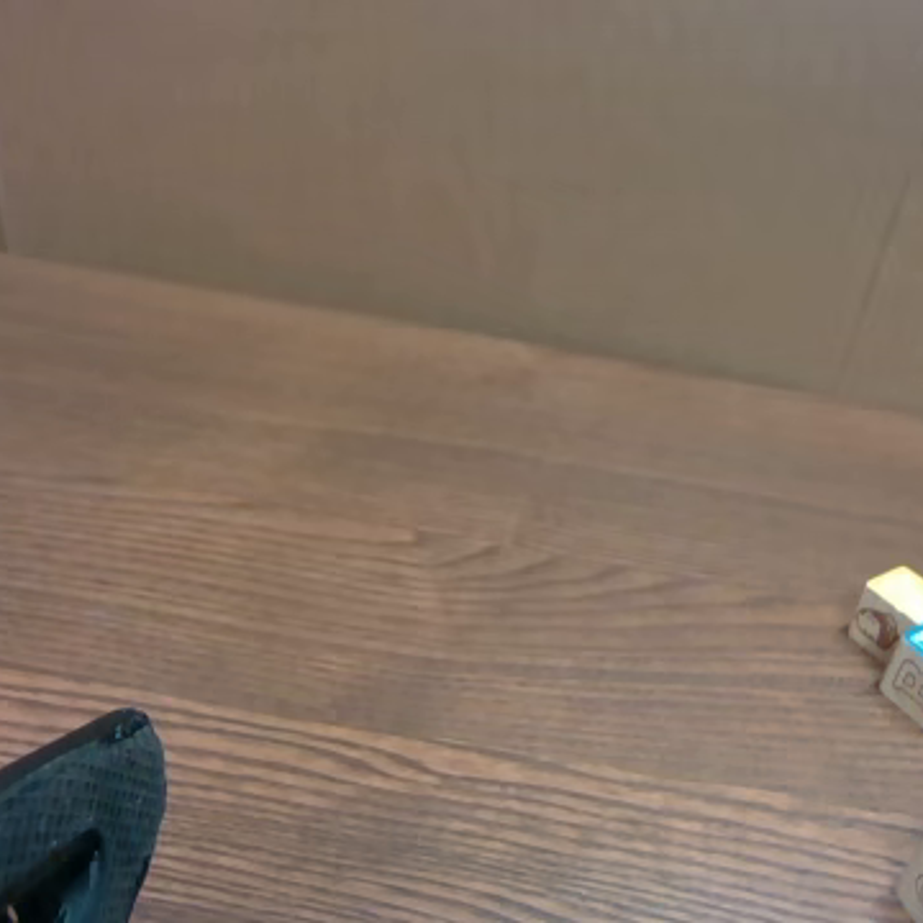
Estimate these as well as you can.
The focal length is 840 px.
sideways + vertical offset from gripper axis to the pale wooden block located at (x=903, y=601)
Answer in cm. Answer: The gripper should go 13.9 centimeters right and 14.1 centimeters down.
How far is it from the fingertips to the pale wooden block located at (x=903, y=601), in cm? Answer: My estimate: 30.2 centimeters.
